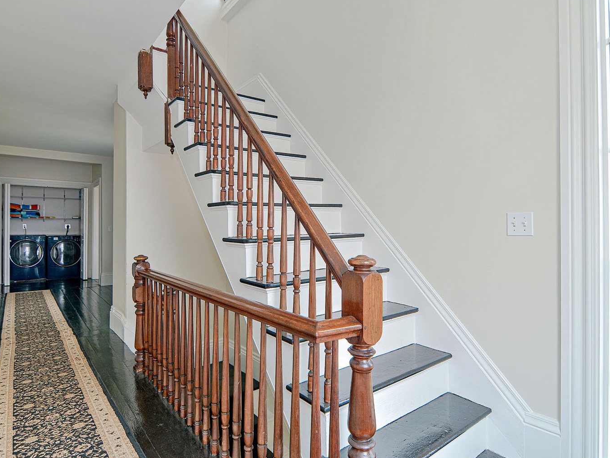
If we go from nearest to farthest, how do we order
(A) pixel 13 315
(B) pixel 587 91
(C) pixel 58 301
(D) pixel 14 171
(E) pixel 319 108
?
(B) pixel 587 91, (E) pixel 319 108, (A) pixel 13 315, (C) pixel 58 301, (D) pixel 14 171

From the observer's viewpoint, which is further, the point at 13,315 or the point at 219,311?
the point at 13,315

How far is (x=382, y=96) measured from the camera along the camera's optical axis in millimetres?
2571

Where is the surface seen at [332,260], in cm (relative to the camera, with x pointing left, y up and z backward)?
(-10, -12, -143)

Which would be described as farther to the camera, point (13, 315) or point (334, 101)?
point (13, 315)

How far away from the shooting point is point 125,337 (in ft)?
11.8

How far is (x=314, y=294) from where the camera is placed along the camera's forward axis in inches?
65.7

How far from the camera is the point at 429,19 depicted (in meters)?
2.27

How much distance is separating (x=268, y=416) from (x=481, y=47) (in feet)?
8.71

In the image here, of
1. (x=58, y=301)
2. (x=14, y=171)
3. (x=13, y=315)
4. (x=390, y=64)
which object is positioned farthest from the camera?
(x=14, y=171)

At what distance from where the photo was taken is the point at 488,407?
1962 mm

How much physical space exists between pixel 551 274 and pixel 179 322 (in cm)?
198

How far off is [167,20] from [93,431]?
2.62 m

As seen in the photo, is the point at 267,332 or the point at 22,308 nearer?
the point at 267,332

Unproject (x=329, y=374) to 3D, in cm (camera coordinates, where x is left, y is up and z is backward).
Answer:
(-9, -53, -142)

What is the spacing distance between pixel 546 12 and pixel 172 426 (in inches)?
110

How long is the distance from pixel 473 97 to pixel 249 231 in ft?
4.61

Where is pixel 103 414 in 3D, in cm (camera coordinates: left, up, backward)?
(118, -109, -225)

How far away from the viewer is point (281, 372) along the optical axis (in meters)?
1.44

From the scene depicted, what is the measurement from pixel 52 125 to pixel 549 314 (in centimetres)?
599

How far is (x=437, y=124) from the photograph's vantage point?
223cm

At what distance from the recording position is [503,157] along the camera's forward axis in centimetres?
194

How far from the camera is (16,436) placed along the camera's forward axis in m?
2.01
